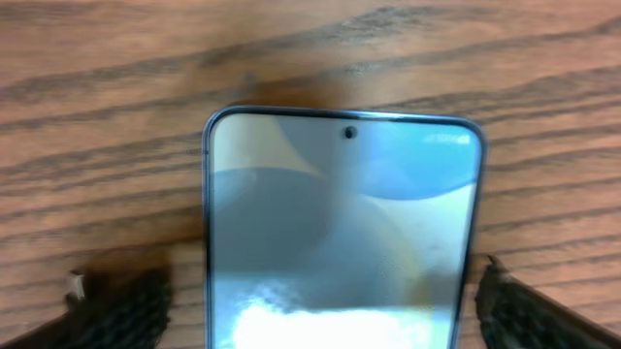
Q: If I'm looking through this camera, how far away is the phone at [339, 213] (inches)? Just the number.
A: 3.7
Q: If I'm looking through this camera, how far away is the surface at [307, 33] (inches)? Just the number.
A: 3.4
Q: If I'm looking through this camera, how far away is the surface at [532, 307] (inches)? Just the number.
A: 2.7
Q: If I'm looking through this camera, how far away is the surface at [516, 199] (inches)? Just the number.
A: 3.9
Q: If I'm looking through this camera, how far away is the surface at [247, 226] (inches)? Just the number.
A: 3.7
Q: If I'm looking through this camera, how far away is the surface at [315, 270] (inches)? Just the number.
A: 3.8
